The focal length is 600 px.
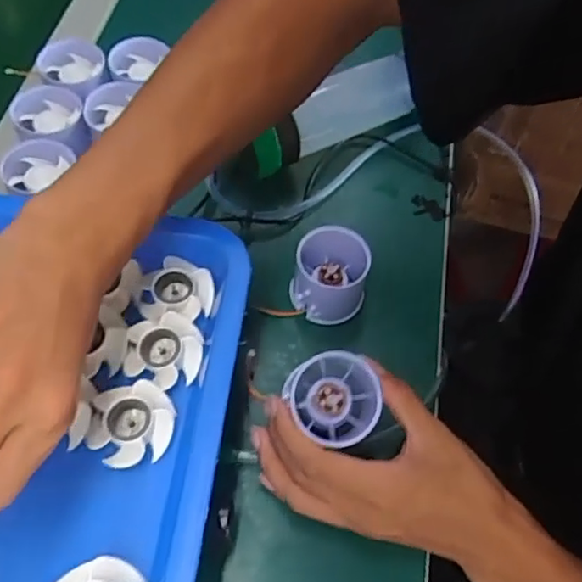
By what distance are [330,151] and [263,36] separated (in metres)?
0.205

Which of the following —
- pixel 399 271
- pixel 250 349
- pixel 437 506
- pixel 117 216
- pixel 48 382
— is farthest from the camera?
pixel 399 271

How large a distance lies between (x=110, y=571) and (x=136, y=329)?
125 millimetres

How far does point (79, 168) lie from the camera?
297mm

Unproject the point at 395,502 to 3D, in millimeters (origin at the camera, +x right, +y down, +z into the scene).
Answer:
(57, 114, 324)

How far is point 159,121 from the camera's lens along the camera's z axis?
310 mm

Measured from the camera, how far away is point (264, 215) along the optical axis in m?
0.474

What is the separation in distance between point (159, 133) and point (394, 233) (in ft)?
0.806

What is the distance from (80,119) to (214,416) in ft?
0.863

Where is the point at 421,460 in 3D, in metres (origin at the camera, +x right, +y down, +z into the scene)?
(0.072, 0.094, 0.330)

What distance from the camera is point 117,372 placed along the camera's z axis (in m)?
0.351

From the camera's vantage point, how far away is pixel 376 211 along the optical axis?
19.63 inches

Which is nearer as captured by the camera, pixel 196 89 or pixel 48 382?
pixel 48 382

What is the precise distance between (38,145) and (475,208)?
0.573 meters

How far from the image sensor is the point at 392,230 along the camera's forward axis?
49.7 cm

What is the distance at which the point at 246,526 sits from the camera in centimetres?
38.1

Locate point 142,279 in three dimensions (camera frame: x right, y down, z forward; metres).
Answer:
(-0.090, -0.007, 0.369)

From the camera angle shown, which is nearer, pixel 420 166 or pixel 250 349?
pixel 250 349

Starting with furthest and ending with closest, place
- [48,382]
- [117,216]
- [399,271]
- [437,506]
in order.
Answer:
1. [399,271]
2. [437,506]
3. [117,216]
4. [48,382]

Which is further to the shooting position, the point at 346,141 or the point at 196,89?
the point at 346,141

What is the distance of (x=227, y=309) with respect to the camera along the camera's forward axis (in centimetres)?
36.0

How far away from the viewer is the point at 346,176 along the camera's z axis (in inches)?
20.26

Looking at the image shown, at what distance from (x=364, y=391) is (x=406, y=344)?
0.114 metres
